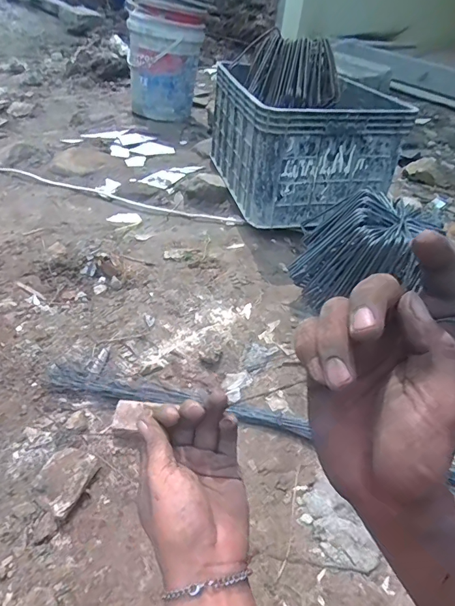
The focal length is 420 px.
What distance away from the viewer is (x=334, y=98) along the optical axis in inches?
48.51

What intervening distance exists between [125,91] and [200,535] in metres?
2.449

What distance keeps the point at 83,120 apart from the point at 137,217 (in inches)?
35.16

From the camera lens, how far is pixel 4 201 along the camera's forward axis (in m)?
1.270

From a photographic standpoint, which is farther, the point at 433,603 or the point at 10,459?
the point at 10,459

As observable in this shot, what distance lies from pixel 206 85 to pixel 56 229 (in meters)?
1.696

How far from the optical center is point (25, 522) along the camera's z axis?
0.590 metres

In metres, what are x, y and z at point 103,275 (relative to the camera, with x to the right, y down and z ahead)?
(-0.323, -0.071, 1.089)

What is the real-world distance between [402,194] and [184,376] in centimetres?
114.9

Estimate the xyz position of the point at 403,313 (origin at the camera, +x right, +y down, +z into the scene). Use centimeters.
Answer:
(8.2, 0.5, 19.5)

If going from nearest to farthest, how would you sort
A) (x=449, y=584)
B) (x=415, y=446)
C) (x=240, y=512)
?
1. (x=415, y=446)
2. (x=449, y=584)
3. (x=240, y=512)

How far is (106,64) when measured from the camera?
8.125ft

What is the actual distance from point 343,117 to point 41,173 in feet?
3.311

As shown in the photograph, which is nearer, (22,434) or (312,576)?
(312,576)

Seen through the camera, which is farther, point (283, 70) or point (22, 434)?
point (283, 70)

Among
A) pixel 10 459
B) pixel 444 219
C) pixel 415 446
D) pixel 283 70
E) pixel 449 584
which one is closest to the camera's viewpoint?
pixel 415 446

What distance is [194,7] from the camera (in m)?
1.671

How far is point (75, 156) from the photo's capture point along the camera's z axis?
58.50 inches

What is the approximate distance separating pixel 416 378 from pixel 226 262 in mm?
907

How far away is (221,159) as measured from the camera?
55.55 inches

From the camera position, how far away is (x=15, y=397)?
764mm

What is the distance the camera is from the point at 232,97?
117.1cm

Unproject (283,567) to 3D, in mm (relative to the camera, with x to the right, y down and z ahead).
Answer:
(77, 362, 569)
